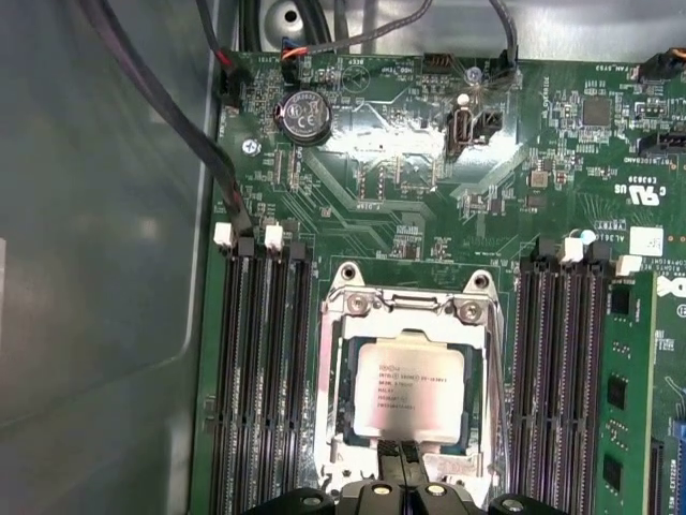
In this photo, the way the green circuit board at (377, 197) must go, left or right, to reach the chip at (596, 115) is right.
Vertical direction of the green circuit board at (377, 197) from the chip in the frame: down
